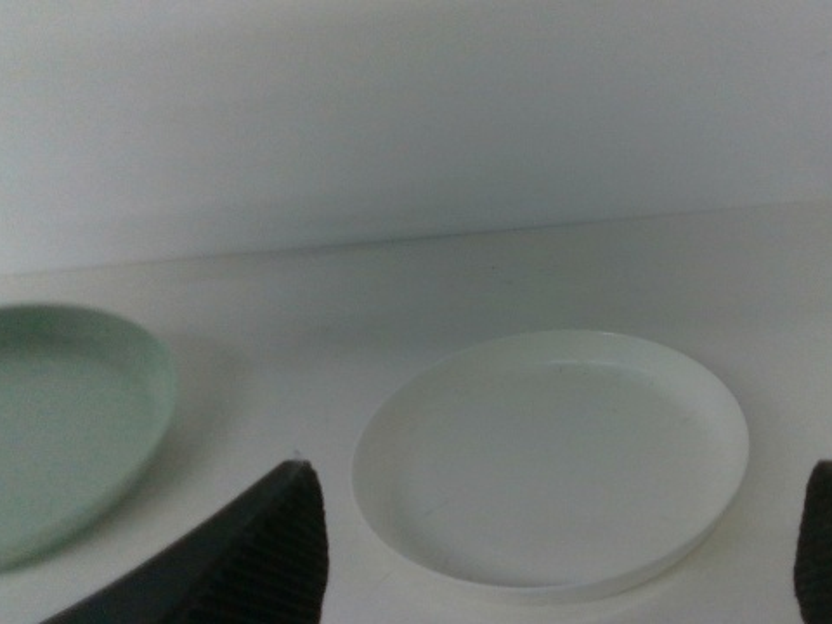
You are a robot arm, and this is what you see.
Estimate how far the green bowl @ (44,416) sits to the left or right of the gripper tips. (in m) My estimate is 0.287 metres left.
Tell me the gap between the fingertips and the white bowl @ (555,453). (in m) About 0.263 metres straight-line.
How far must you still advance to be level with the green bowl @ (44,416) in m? Around 0.310 metres to go.
